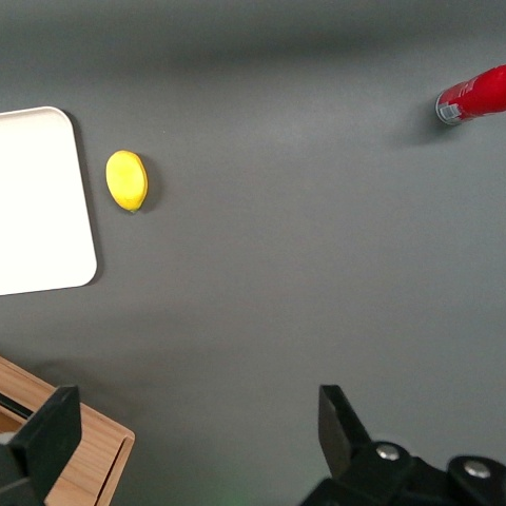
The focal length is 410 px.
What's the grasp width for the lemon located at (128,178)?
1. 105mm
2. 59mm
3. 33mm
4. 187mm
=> 2. 59mm
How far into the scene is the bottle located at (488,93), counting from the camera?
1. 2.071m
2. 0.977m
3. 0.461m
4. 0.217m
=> 3. 0.461m
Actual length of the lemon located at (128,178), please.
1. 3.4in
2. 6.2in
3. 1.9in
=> 1. 3.4in
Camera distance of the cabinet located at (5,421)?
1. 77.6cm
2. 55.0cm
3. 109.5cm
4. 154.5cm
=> 2. 55.0cm
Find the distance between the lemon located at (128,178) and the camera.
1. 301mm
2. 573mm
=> 2. 573mm
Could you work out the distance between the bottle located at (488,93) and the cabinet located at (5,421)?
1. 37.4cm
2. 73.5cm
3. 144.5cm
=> 2. 73.5cm
